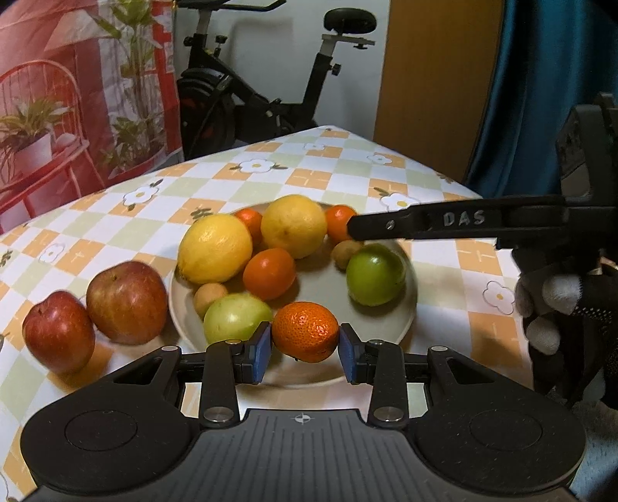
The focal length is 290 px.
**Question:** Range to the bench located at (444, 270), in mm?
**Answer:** The bench located at (444, 270) sits about 267 mm away.

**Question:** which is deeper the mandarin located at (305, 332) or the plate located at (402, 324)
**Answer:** It would be the plate.

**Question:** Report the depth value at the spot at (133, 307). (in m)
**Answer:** I'd say 0.168 m.

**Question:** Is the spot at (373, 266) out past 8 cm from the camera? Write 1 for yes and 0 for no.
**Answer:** 1

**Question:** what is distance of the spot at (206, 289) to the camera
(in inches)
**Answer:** Looks like 8.2 in.

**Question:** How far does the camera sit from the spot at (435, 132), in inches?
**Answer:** About 28.3 in from the camera.

